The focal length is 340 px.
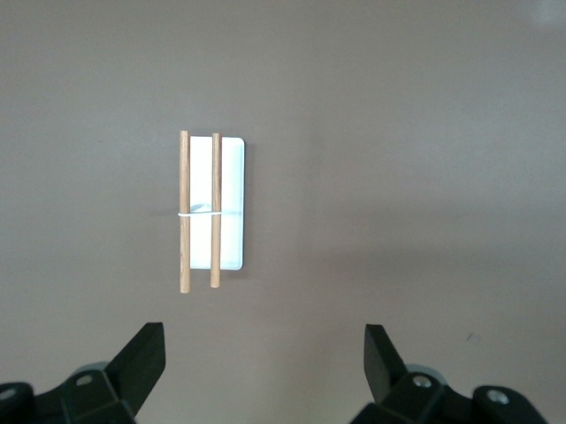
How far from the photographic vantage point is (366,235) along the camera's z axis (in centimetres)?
64.0

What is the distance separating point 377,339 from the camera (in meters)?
0.133

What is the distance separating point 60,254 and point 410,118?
697 mm

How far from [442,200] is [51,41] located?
0.755 metres

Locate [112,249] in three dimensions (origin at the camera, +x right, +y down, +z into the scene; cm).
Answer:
(-32.6, 6.4, 64.2)

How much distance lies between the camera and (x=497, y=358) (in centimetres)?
67.2

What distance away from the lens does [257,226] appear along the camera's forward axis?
2.091 ft

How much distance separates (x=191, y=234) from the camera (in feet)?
2.002

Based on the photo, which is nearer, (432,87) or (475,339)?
(432,87)

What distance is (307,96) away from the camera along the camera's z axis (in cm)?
60.9

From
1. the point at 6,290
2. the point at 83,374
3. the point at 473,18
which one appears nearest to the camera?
the point at 83,374

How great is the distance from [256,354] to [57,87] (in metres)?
0.615

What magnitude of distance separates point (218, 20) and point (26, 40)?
0.337 m

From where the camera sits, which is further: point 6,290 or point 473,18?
point 6,290

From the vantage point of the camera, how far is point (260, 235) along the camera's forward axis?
2.098ft

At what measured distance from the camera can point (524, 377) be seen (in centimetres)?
67.7

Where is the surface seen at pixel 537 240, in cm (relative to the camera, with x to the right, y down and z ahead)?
(47.6, 4.7, 64.3)
